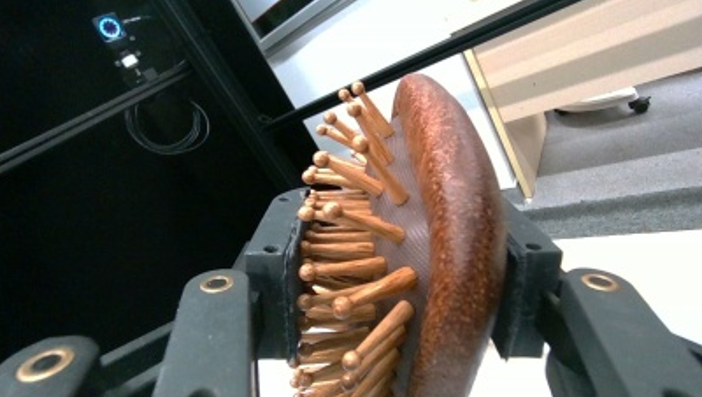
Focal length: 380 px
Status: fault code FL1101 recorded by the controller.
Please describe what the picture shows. The picture shows a brown hairbrush with wooden bristles held between the dark jaws of a gripper.
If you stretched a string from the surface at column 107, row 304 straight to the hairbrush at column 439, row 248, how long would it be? 134.3 cm.
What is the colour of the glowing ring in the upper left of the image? The glowing ring is blue.
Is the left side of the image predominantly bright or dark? Predominantly dark.
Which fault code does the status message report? FL1101
